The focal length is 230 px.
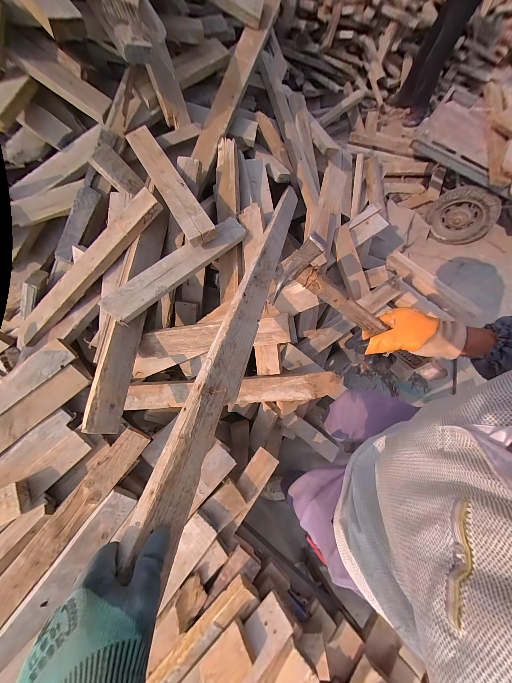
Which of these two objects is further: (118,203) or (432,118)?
(432,118)

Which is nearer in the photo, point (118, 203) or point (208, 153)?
point (118, 203)

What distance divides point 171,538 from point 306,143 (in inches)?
58.48

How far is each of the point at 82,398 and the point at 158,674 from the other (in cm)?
71.8

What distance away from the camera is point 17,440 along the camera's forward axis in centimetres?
64.1

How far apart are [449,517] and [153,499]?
30.9 centimetres

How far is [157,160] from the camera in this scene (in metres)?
0.704

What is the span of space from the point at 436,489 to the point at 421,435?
56 mm

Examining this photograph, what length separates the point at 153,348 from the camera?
72.2cm

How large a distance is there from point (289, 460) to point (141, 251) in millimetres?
1115

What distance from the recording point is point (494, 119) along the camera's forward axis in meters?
1.235

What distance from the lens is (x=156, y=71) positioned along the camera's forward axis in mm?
635

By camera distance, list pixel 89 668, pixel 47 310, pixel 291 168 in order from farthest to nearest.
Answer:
pixel 291 168
pixel 47 310
pixel 89 668

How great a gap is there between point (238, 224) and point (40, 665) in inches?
35.33

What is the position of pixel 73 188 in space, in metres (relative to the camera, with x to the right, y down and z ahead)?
(-0.594, -0.499, 0.734)

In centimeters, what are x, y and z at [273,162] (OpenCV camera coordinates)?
(7.4, -77.2, 96.9)

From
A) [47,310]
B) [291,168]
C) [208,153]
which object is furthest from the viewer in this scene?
[291,168]

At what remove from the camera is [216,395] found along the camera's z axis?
1.318ft

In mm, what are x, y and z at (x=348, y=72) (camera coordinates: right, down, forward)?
(677, -1958, 1640)

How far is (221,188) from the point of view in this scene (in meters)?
0.800

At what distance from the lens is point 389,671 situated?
590mm

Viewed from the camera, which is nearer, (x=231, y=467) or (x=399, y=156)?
(x=231, y=467)

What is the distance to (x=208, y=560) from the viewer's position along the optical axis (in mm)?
633
